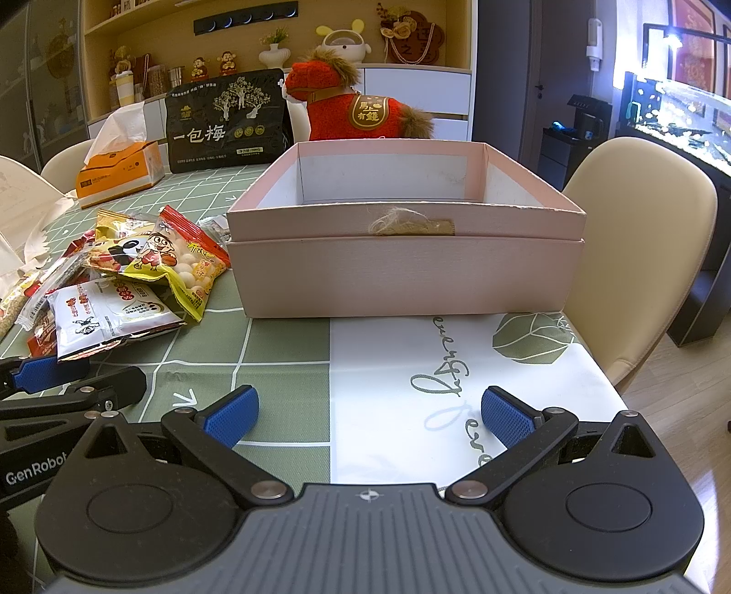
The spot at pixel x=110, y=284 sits one hundred ninety millimetres from the camera.
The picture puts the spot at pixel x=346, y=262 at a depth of one hundred seventy-four millimetres.
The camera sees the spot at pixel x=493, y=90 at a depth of two thousand five hundred fifty-two millimetres.
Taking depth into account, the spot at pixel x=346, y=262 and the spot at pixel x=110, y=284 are one hundred seventy-two millimetres apart.
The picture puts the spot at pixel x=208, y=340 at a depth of one hundred eighty-three millimetres.
